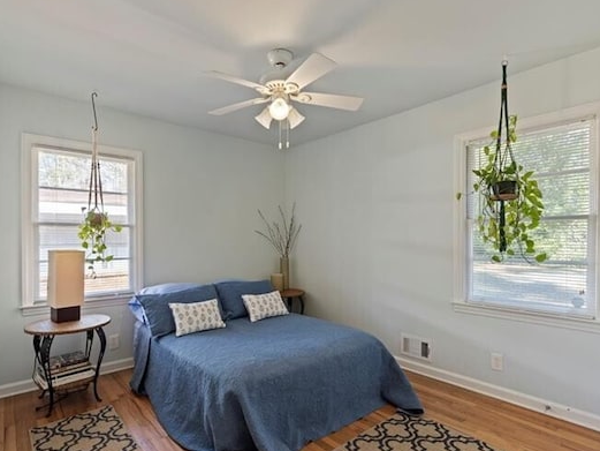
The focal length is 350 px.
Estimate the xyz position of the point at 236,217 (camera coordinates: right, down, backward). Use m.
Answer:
(-0.83, -0.10, -4.56)

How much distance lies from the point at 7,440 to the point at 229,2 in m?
3.14

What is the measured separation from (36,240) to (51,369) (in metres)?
1.14

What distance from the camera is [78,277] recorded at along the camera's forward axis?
113 inches

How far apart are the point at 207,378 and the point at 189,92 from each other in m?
2.41

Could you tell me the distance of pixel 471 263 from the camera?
331 centimetres

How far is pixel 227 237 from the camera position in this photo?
445 centimetres

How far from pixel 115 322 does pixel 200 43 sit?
2758 mm

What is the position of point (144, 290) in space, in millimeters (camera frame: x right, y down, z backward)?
(-1600, 663, -3515)

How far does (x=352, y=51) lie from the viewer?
255cm

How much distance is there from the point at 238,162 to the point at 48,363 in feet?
9.76

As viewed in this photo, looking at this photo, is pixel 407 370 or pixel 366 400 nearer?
pixel 366 400

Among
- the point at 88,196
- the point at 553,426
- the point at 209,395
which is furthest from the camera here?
the point at 88,196

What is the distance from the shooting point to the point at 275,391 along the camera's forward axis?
222cm

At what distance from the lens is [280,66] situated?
253 cm

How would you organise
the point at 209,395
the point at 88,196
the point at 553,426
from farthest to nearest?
the point at 88,196 > the point at 553,426 > the point at 209,395

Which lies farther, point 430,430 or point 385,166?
point 385,166

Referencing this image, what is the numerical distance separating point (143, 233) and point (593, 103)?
13.2 feet

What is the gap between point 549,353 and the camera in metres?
2.84

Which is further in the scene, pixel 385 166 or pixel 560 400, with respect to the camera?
pixel 385 166

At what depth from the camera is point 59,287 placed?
277 centimetres

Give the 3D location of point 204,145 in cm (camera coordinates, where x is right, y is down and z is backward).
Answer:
(-117, -97, -426)

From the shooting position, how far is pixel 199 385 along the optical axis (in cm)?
230
